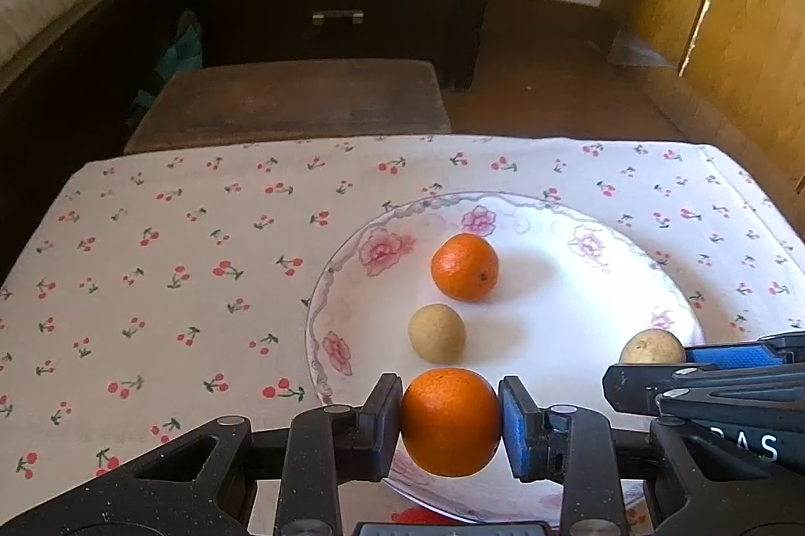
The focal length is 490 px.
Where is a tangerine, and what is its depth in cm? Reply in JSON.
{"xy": [449, 409], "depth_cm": 13.3}
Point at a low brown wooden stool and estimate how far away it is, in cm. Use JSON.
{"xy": [300, 99], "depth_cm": 39.5}
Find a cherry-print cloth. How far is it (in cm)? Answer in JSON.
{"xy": [148, 312], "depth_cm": 22.6}
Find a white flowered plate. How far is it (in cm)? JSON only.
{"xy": [577, 288], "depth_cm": 26.6}
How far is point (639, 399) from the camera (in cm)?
16.7
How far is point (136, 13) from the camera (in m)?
0.486
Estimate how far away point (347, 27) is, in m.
0.803
